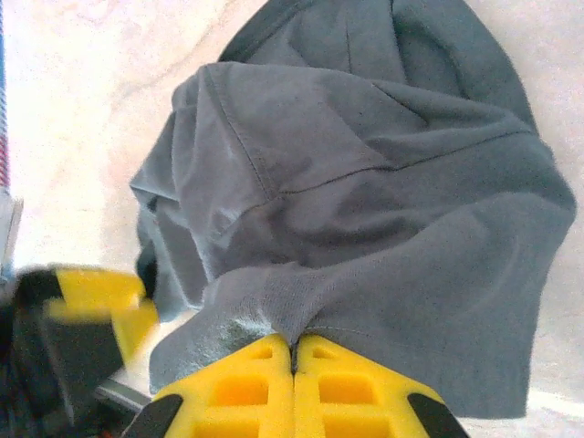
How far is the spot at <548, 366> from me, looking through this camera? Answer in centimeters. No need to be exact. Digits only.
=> 20
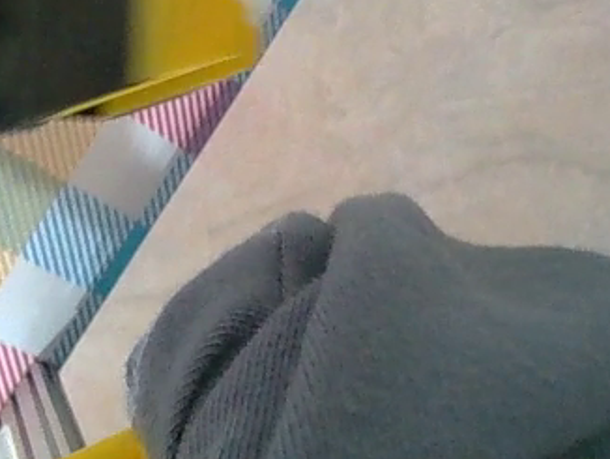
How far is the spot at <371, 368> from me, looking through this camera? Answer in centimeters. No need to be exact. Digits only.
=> 7
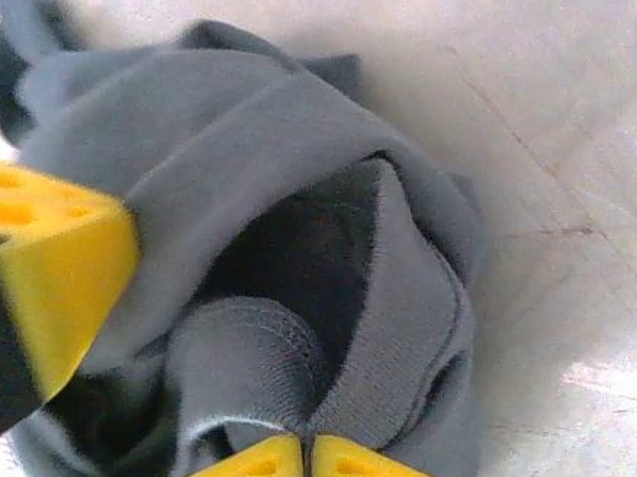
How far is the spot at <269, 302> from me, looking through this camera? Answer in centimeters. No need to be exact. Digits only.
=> 13
